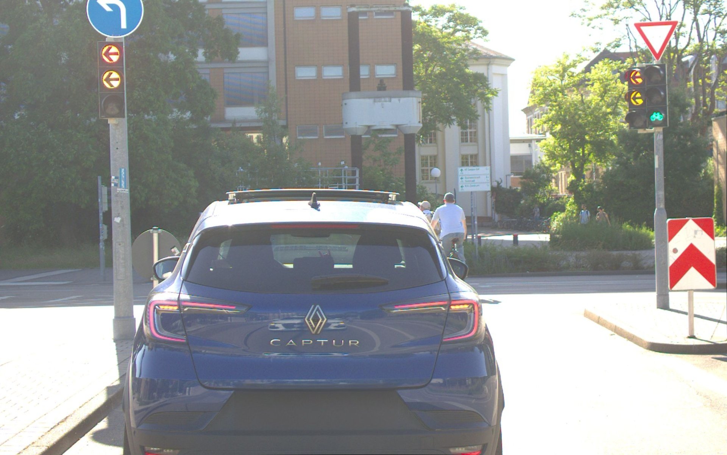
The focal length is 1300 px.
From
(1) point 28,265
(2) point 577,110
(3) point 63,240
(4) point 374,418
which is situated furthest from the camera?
(2) point 577,110

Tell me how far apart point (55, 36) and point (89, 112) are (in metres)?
9.31

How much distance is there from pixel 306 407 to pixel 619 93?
249 ft

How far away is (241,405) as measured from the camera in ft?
18.6

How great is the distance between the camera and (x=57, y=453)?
7.55 meters

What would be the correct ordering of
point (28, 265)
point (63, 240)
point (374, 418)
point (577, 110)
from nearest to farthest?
point (374, 418) < point (28, 265) < point (63, 240) < point (577, 110)

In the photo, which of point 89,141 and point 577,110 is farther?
point 577,110

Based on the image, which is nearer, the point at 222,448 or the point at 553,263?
the point at 222,448

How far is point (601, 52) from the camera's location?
70604 mm

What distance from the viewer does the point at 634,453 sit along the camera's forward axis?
8.12 metres

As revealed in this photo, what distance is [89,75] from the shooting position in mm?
61848

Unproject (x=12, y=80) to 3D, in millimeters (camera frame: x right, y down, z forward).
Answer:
(-13903, -5635, 51748)

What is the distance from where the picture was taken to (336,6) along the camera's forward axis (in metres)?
79.6

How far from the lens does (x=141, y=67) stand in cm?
5537

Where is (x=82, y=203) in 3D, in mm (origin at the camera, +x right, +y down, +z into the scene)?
(-12250, -851, 57043)

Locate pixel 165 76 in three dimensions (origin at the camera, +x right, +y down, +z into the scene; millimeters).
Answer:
(-8192, -6091, 54284)

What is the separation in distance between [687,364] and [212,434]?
8021mm

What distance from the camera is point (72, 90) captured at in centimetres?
5344

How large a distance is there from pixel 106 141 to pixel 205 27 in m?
9.62

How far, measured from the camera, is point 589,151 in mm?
76639

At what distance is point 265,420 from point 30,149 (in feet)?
155

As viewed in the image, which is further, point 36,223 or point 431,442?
point 36,223

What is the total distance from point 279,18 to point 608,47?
2113cm
